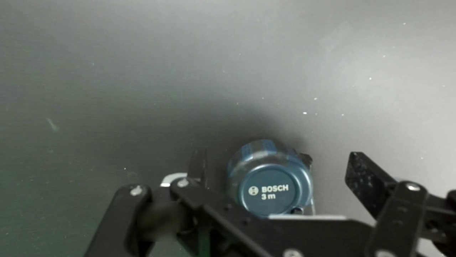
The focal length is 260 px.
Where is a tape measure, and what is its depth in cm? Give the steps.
Pixel: (269, 186)
Opposite edges: (227, 178), (310, 178)
Apparent size = 310 − 227 = 83 px
True size ≈ 5.5 cm
Depth = focal length × true size ÷ apparent size = 260 × 5.5 ÷ 83 = 17.2 cm
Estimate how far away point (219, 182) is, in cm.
20.9
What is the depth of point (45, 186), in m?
0.214
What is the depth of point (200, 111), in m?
0.200
